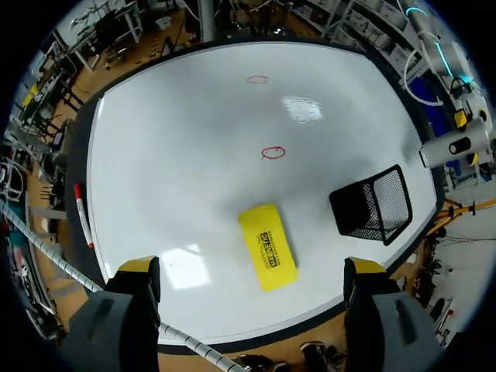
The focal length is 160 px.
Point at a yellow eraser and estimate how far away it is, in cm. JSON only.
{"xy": [260, 222], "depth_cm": 19.7}
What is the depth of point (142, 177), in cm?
21.6
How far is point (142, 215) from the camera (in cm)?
20.6
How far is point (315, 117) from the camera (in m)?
0.254
